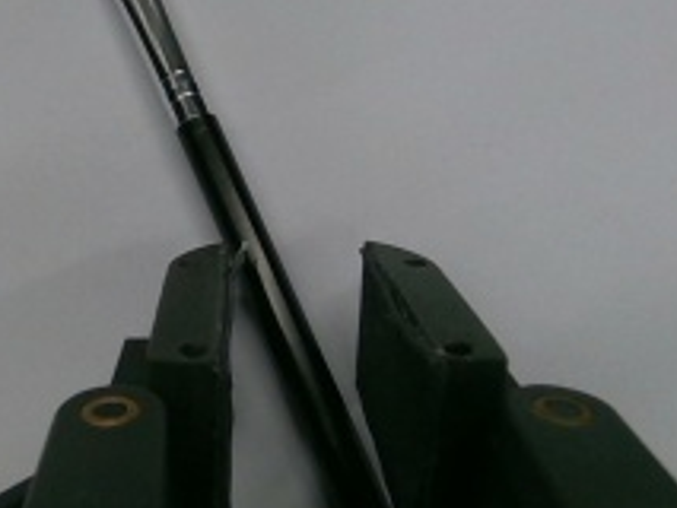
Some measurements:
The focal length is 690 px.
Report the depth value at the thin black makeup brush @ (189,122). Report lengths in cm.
~11.9 cm

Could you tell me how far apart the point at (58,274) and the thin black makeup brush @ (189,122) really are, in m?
~0.035 m

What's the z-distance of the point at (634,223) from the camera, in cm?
~12.6 cm

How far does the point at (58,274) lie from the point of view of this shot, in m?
~0.110 m

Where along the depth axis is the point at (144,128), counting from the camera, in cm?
~11.9 cm

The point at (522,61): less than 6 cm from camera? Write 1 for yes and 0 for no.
0

